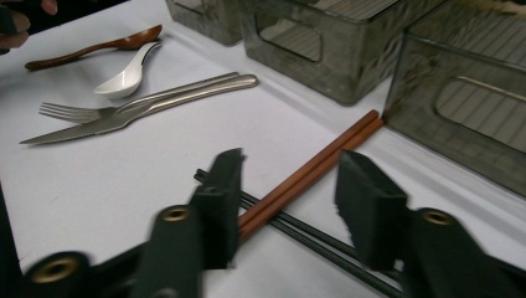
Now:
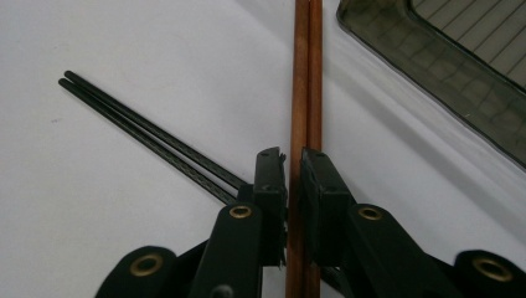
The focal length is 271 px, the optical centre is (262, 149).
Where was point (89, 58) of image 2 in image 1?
[210, 160]
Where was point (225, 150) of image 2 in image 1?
[318, 218]
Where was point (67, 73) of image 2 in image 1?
[198, 170]
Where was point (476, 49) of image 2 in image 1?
[494, 134]
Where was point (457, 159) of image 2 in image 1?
[507, 216]
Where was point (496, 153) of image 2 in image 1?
out of view
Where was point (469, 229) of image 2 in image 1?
out of view
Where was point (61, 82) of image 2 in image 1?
[196, 176]
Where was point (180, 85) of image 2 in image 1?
[277, 174]
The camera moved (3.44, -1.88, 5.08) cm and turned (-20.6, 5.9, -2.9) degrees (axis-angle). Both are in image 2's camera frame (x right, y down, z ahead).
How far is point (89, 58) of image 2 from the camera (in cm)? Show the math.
In image 1: (210, 160)
Lens distortion: small
Corrected for the turn = (210, 160) rotated by (20.6, -5.9, 2.9) degrees = (178, 55)
Disparity in x = 178 - 89 = 89 px
Pixels from centre = 178 - 262 = -84 px
Depth = (focal length * move right - pixels from centre * move ahead) / disparity = (271 * 3.44 - (-84) * 5.08) / 89 = (932.24 - (-426.72)) / 89 = 1358.96 / 89 = 15.3 cm
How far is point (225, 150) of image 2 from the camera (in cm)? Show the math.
In image 1: (318, 218)
Lens distortion: small
Corrected for the turn = (318, 218) rotated by (20.6, -5.9, 2.9) degrees = (287, 121)
Disparity in x = 287 - 225 = 62 px
Pixels from centre = 287 - 262 = 25 px
Depth = (focal length * move right - pixels from centre * move ahead) / disparity = (271 * 3.44 - 25 * 5.08) / 62 = (932.24 - 127) / 62 = 805.24 / 62 = 13.0 cm
